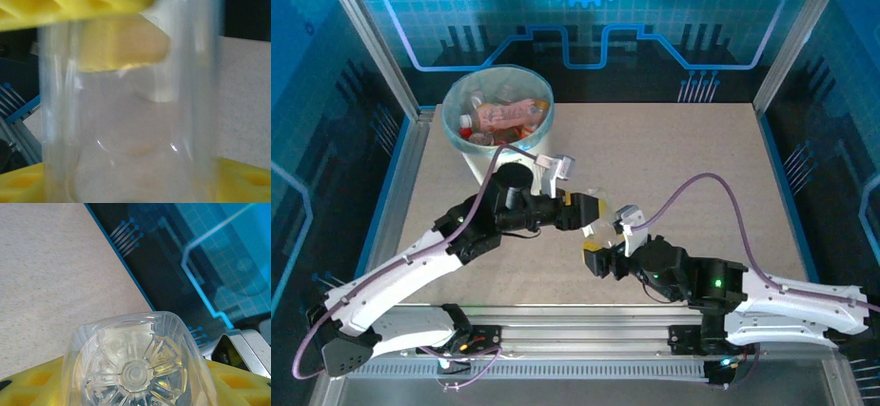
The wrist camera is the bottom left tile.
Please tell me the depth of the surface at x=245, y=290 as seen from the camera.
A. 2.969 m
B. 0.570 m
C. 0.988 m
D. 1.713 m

B

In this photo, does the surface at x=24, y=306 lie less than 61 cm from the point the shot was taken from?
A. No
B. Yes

B

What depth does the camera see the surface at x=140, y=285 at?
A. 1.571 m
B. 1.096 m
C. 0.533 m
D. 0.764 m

D

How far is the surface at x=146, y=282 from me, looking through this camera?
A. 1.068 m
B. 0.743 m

B

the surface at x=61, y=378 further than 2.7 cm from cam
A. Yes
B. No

A

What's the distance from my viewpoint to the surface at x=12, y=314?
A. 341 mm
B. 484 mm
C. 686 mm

A

